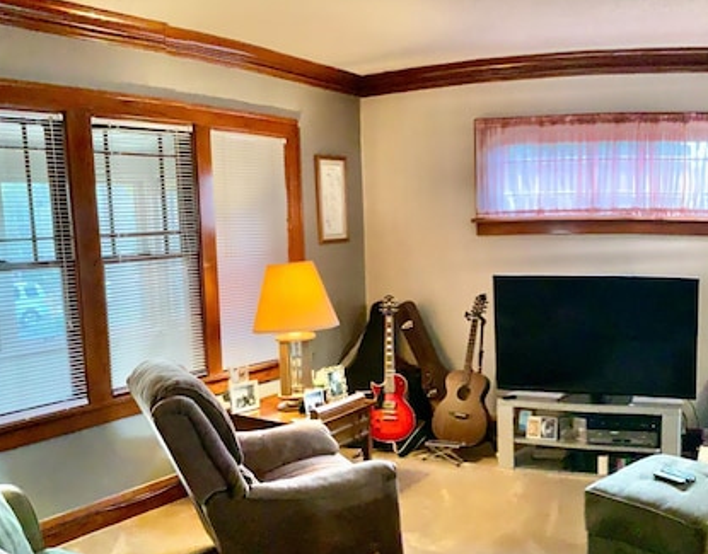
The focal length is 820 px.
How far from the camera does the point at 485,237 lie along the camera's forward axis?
534 centimetres

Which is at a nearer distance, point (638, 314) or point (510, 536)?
point (510, 536)

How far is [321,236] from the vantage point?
541 centimetres

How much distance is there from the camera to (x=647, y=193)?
4.80m

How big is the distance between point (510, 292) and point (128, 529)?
2457 millimetres

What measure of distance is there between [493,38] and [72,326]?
8.55 feet

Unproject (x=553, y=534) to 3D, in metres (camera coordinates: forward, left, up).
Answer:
(3.78, -0.95, -1.23)

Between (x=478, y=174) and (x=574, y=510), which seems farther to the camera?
(x=478, y=174)

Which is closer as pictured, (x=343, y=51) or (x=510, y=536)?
(x=510, y=536)

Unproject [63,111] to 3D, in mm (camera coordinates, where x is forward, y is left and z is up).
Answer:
(3872, 1302, 742)

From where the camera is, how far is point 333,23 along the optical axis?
13.3 ft

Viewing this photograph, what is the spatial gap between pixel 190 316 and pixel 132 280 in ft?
1.41

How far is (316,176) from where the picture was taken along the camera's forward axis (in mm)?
5349

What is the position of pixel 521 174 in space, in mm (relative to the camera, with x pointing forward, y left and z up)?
(5147, -1058, 646)

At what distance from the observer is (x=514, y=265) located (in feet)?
17.2

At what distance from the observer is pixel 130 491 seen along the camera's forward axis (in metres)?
4.17

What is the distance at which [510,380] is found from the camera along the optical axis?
4.83 m

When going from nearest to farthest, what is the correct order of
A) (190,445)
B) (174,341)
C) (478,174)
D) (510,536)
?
(190,445) → (510,536) → (174,341) → (478,174)

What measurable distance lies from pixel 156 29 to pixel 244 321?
65.2 inches

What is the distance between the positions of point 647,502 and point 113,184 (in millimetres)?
2863

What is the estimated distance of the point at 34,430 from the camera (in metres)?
3.76

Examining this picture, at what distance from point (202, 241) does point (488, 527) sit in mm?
2146

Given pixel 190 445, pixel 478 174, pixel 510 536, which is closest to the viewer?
pixel 190 445
